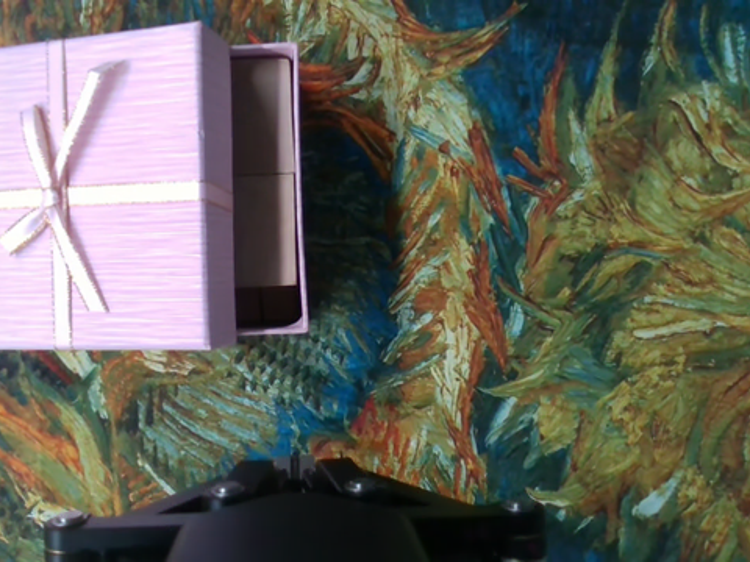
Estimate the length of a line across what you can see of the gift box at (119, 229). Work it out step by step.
True span ≈ 14.9 cm
Opposite edges: (114, 34), (123, 349)
Span in the image = √((123 - 114)² + (349 - 34)²) = 315 px
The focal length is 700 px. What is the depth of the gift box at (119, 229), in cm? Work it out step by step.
Distance = focal length × true span / span in the image = 700 × 14.9 / 315 = 33.1 cm
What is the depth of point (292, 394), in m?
0.427
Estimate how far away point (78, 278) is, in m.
0.341
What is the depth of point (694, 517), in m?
0.430
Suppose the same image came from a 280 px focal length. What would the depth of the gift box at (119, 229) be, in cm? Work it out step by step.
Distance = focal length × true span / span in the image = 280 × 14.9 / 315 = 13.2 cm
